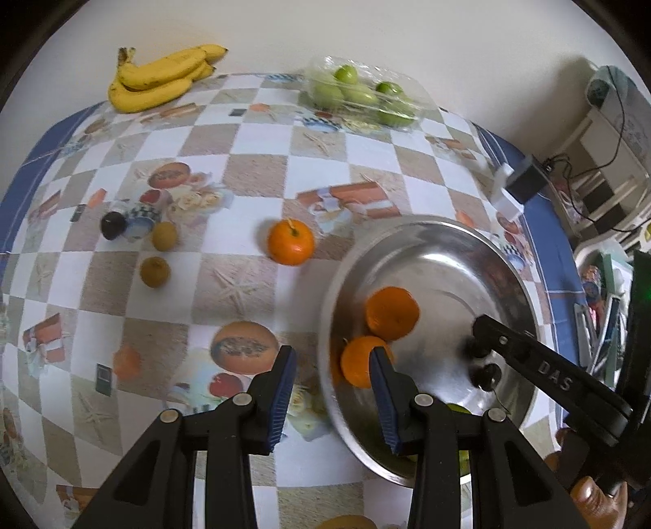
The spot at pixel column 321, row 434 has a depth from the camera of 16 centimetres.
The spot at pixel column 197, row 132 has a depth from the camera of 24 centimetres.
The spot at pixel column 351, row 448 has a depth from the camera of 13 centimetres.
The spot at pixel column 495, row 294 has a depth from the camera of 23 centimetres.
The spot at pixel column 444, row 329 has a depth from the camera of 21 centimetres.
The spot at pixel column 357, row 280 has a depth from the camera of 19 centimetres.
